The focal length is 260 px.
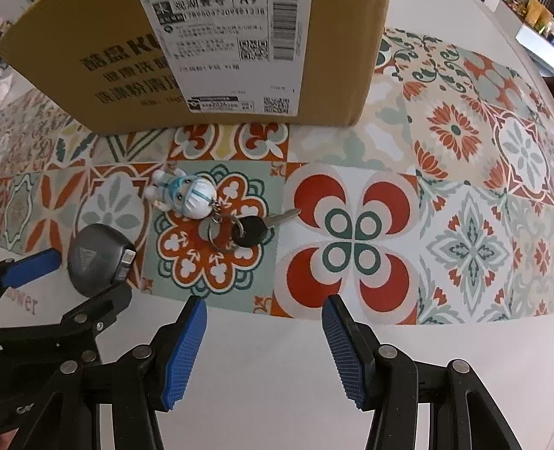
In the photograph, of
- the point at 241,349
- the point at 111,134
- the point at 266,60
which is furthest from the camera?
the point at 111,134

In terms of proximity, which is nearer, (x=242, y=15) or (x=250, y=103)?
(x=242, y=15)

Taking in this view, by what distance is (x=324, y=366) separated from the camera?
0.457ft

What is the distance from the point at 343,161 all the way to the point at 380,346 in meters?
0.124

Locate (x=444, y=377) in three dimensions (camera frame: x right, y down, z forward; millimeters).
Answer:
(58, 51, 65)

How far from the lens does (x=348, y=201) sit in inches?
6.43

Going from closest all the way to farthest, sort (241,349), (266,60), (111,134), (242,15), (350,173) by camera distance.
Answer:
(242,15)
(266,60)
(241,349)
(350,173)
(111,134)

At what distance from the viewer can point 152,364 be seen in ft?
0.228

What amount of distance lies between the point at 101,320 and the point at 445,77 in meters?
0.329

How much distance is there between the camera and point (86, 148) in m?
0.203

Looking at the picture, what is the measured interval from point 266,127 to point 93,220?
0.525 feet

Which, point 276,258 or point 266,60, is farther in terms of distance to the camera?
point 276,258

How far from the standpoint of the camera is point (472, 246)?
0.482 ft

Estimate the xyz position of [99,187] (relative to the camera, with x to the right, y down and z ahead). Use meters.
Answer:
(-0.153, -0.034, 0.188)

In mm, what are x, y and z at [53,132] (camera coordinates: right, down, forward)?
(-275, -121, 223)

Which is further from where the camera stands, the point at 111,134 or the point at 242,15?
the point at 111,134

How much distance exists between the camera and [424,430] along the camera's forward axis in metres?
0.118

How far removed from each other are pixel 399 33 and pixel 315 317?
0.953ft

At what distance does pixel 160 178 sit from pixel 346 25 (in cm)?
14.7

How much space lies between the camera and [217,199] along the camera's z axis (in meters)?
0.173

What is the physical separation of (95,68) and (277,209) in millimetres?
154

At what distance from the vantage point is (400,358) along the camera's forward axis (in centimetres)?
7.1

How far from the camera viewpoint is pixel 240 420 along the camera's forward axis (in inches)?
5.26
